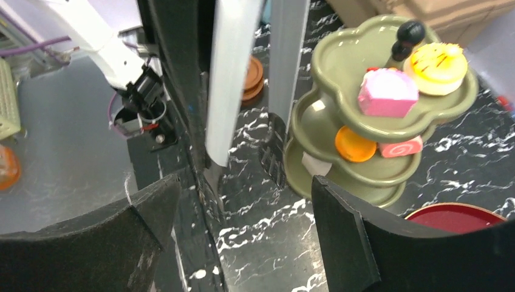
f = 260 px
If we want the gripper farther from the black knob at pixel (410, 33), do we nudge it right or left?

left

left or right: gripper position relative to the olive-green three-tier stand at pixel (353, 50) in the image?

left

